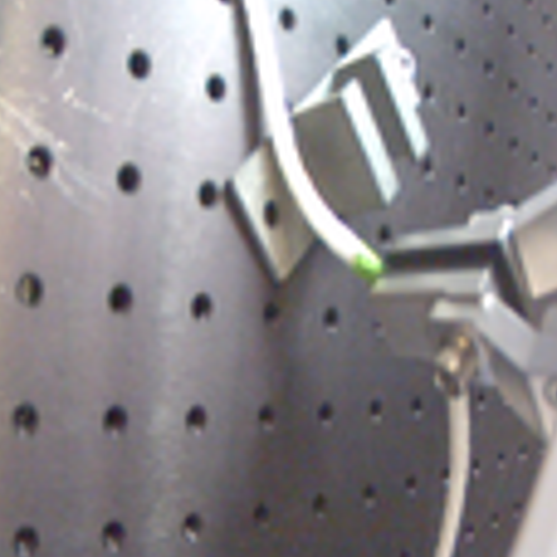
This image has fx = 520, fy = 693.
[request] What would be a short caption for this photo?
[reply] Metal bracket on a perforated panel
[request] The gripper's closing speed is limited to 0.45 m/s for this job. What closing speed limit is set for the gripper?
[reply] The gripper's closing speed is limited to 0.45 m/s.
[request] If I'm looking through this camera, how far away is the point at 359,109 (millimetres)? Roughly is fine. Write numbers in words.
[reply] one hundred forty-two millimetres
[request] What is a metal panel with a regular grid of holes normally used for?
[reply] It is normally used for mounting parts or fixtures at chosen positions.
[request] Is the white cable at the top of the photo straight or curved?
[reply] It is curved, bending down and to the right.
